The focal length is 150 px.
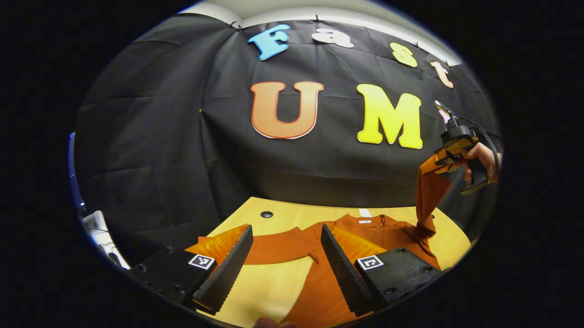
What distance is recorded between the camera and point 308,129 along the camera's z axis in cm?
57.3

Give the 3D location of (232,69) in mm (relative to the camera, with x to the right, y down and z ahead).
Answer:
(-311, -593, 571)

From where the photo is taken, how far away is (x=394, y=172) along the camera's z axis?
0.54 metres

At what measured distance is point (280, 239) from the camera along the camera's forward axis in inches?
16.14

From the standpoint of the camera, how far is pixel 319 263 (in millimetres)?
281

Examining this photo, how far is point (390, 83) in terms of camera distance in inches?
18.00

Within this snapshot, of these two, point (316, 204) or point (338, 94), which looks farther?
point (316, 204)

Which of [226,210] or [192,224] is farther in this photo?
[226,210]

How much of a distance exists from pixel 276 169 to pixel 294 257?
1.376 feet

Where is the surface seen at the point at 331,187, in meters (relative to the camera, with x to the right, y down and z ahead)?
(0.178, 0.106, 0.616)

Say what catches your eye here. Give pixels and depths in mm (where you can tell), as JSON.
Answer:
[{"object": "wooden table", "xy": [269, 291]}, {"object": "rust-orange button-up garment", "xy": [388, 230], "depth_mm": 411}]

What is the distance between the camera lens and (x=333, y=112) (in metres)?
0.54

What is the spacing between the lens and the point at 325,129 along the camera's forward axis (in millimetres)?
560

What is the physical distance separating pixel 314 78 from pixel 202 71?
0.62 metres

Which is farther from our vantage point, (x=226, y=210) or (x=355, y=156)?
(x=226, y=210)

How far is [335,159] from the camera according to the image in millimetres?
577

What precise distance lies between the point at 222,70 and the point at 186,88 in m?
0.23

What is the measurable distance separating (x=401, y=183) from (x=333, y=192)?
349 mm
